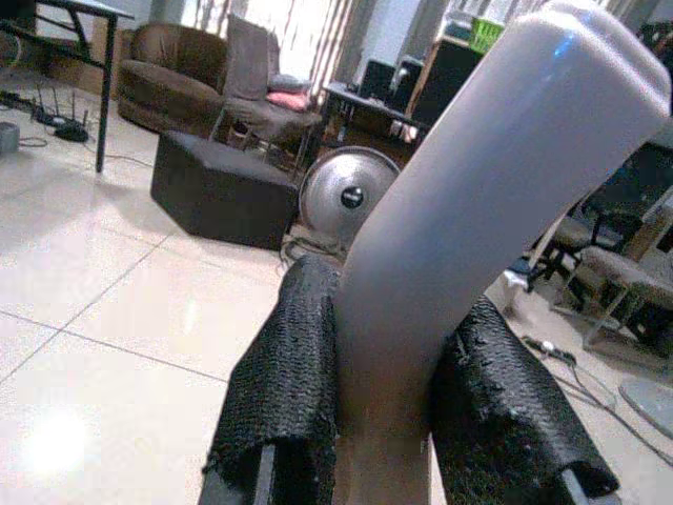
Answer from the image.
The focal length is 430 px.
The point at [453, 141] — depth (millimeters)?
64 millimeters.

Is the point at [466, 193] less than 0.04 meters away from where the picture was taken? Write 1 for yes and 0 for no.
0

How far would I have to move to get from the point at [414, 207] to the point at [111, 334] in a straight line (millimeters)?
1110 millimeters.

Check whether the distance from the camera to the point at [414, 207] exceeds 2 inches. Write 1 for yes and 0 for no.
1

